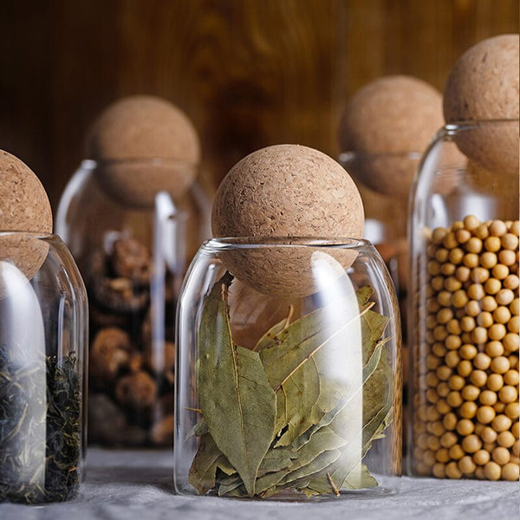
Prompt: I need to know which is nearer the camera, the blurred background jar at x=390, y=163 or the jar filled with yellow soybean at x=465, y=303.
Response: the jar filled with yellow soybean

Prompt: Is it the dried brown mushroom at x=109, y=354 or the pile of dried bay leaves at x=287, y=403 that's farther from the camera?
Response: the dried brown mushroom

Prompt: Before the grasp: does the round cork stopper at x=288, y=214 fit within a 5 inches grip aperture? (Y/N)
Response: Y

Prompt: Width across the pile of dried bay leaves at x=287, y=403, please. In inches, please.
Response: 3.6 inches

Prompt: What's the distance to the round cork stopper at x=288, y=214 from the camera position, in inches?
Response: 22.7 inches

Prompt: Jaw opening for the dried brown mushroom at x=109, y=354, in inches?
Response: 1.2 inches

